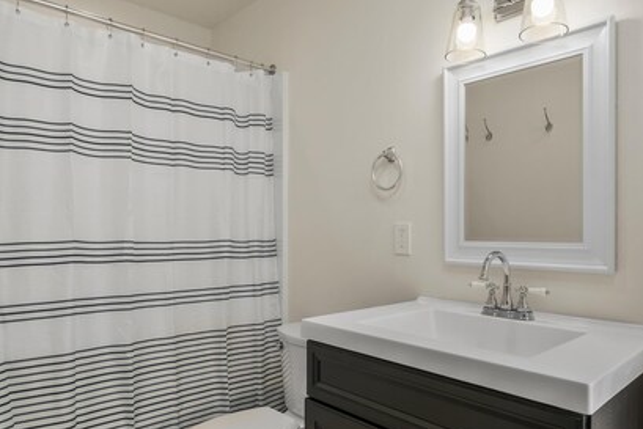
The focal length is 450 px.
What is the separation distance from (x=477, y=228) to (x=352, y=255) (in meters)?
0.62

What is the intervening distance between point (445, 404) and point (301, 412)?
1.01 meters

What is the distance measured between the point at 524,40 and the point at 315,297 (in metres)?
1.38

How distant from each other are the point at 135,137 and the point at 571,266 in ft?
5.54

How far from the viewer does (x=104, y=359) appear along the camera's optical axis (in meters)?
1.80

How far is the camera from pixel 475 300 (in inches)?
58.9

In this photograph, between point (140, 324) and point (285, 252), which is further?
point (285, 252)

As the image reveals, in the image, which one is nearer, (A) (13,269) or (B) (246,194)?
(A) (13,269)

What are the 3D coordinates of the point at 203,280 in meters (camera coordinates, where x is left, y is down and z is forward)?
(0.52, 0.30, 2.08)

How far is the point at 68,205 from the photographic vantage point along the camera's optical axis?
175 centimetres

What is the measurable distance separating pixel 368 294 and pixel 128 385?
1032mm

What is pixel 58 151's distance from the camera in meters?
1.74

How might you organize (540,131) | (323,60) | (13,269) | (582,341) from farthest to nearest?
1. (323,60)
2. (13,269)
3. (540,131)
4. (582,341)

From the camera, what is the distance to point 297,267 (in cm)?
228

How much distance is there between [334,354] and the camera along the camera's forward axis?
124 centimetres

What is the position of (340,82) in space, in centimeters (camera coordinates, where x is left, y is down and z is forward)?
(-9, -59, 205)

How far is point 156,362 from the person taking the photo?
1.92 metres

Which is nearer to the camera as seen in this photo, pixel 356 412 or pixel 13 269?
pixel 356 412

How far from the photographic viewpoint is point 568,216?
4.25ft

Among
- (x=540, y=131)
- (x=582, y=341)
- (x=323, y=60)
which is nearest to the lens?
(x=582, y=341)

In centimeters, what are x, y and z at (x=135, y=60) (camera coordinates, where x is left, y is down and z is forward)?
(75, -63, 195)

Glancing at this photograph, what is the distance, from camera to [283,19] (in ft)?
7.84

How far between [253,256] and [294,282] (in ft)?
0.79
